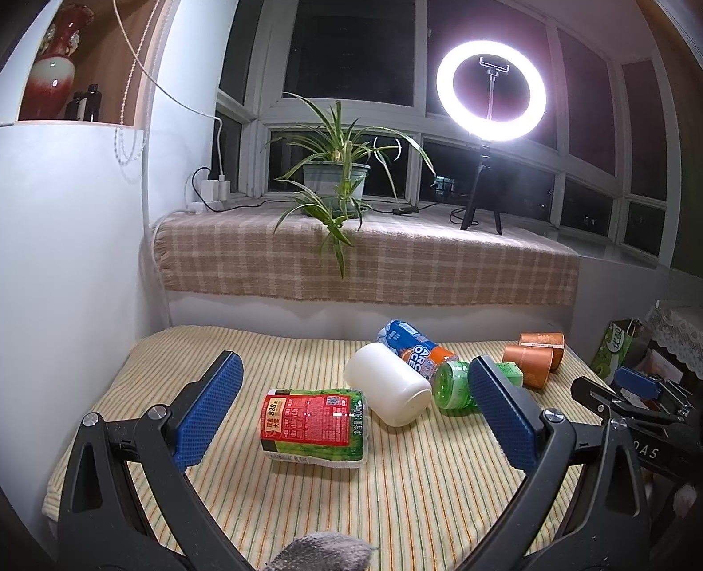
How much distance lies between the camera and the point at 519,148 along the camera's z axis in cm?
105.8

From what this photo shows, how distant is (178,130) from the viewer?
44.6cm

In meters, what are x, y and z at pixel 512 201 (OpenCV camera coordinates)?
(0.827, -0.429, 1.184)

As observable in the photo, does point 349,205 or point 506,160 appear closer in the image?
point 349,205

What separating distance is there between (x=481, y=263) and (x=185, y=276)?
558mm

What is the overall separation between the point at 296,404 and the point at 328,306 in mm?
271

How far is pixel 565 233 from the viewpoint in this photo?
3.943 ft

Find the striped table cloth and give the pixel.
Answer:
(396, 486)

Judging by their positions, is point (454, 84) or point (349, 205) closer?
point (349, 205)

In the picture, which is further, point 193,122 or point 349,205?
point 193,122

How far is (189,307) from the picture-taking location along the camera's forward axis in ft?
1.576

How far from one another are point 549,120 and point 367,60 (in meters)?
1.032

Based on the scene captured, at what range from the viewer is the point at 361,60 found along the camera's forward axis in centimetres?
91.3

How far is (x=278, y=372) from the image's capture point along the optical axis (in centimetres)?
37.8

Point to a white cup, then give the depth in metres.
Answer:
[390,388], 0.281 metres

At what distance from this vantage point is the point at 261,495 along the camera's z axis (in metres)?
0.194

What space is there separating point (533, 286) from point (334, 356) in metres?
0.433

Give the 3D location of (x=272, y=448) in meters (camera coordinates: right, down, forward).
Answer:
(-0.072, 0.148, 0.210)

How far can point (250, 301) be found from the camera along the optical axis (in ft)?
1.579

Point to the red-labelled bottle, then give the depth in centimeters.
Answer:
[314, 426], 21.3 centimeters
